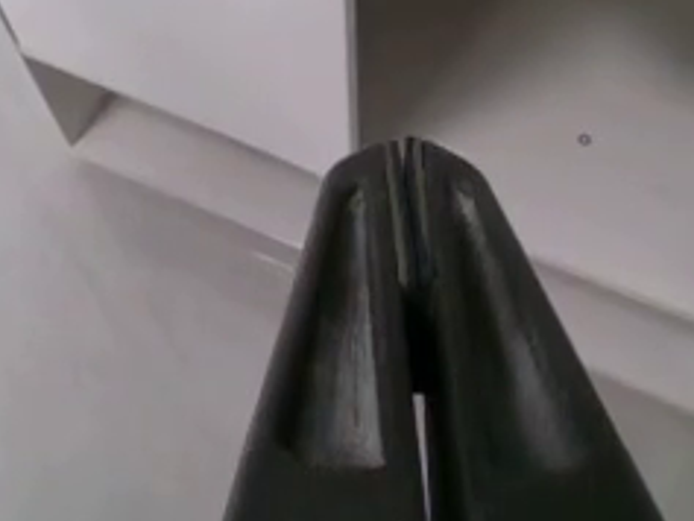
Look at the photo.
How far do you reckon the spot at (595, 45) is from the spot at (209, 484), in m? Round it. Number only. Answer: 0.44
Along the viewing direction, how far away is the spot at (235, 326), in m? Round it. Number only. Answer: 0.78
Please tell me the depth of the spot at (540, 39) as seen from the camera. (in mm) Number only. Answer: 693
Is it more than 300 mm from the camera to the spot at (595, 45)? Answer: Yes
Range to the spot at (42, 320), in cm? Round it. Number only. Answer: 80
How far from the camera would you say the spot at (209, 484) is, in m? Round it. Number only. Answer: 0.74
